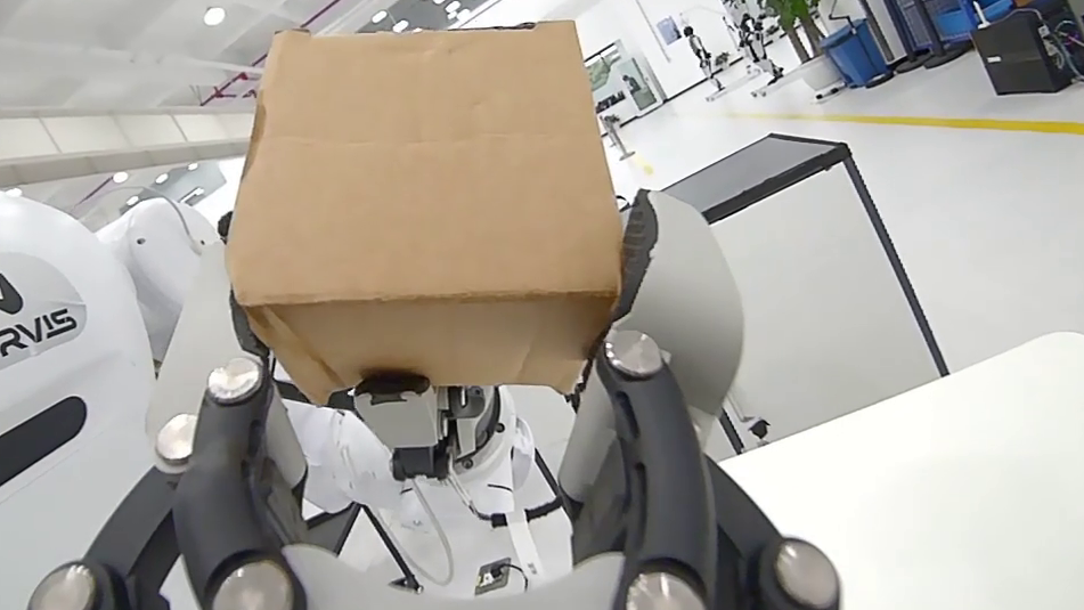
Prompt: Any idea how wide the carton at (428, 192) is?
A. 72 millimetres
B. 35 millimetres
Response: A

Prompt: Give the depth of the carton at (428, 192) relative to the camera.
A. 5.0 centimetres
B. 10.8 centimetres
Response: B

